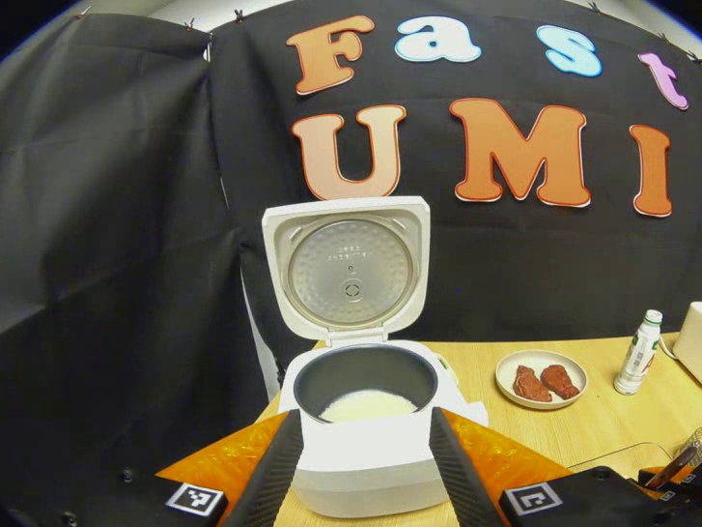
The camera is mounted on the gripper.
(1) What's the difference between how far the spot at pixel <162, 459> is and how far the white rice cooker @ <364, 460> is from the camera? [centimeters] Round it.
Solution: About 33 cm
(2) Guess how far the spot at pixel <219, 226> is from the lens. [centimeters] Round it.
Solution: About 93 cm
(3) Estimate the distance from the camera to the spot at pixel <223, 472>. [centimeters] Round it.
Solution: About 8 cm
